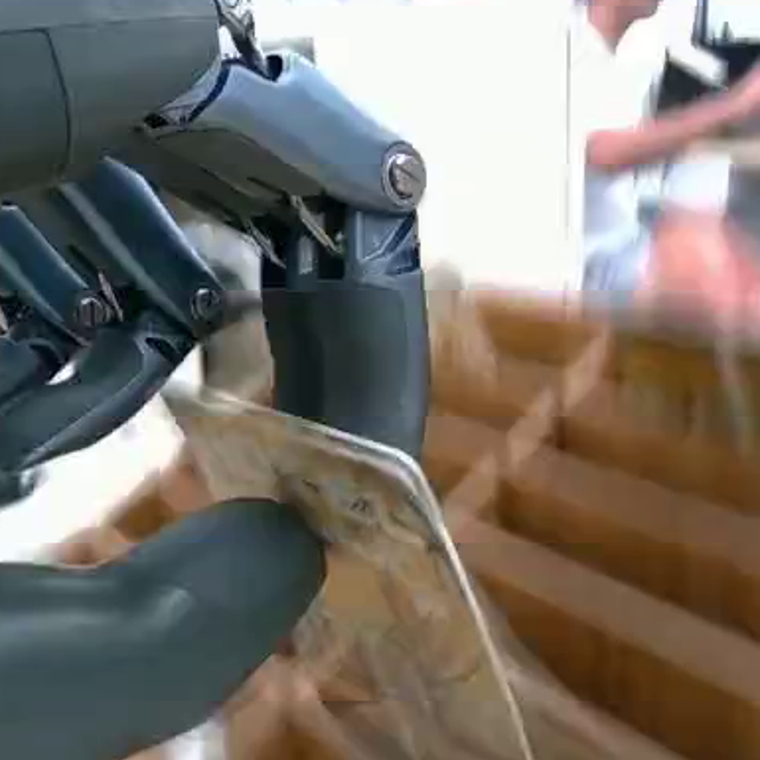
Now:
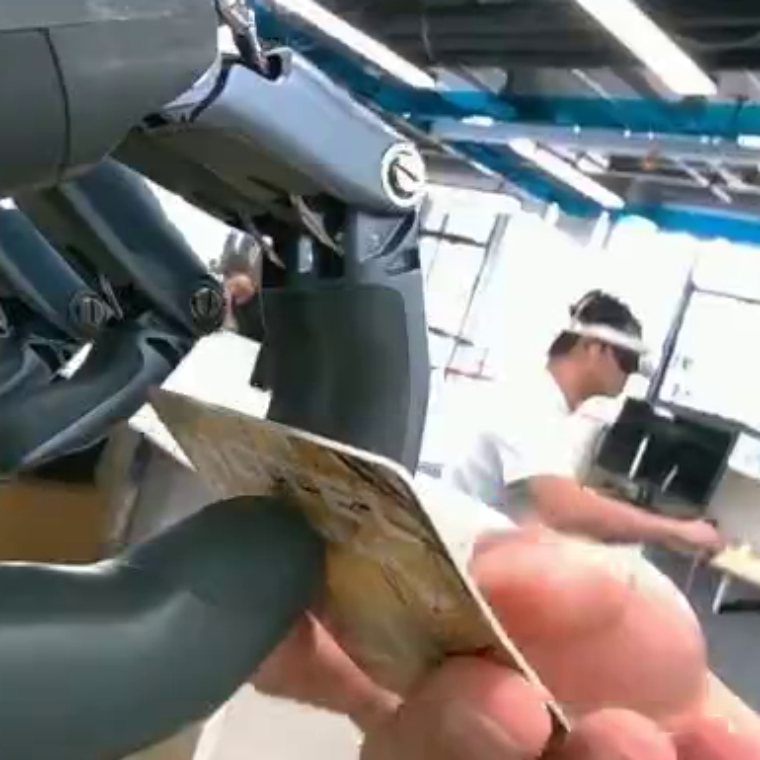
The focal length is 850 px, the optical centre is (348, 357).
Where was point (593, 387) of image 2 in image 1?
[629, 17]
